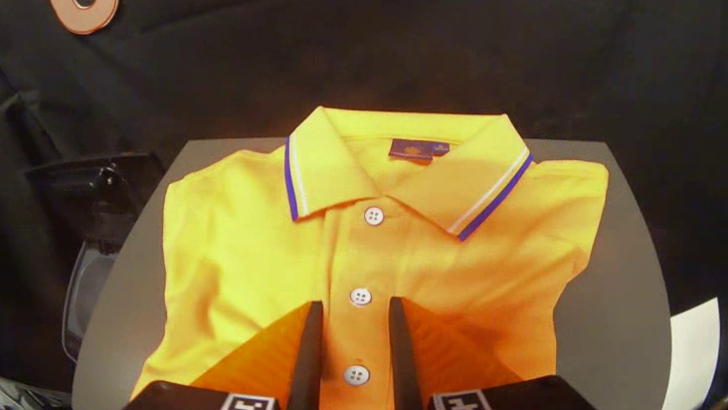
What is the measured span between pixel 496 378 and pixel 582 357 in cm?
11.2

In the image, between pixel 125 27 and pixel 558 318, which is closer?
pixel 558 318

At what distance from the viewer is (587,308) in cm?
16.0

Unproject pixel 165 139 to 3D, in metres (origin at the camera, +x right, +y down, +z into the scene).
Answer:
(-0.553, -0.200, 0.772)

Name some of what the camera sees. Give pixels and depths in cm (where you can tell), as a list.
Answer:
- purple-and-white striped collar (323, 171): 20.0 cm
- pale grey tabletop (613, 282): 16.9 cm
- white sheet (692, 361)

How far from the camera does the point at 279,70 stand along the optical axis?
585 mm

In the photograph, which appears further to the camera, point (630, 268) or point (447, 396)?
point (630, 268)

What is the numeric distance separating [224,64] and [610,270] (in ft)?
2.351

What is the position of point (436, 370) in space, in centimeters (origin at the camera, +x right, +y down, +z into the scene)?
(2.4, 6.3, 9.2)

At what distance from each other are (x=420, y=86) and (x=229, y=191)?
0.519 m

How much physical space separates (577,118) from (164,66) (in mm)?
967

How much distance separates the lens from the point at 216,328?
15.3 cm

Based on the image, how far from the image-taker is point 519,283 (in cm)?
15.7

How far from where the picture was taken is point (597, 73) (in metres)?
0.526

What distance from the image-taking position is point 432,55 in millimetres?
546

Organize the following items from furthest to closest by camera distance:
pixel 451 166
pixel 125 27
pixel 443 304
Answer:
pixel 125 27 → pixel 451 166 → pixel 443 304

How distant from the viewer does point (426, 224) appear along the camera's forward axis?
0.182 metres

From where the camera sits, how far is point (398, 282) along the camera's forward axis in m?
0.163
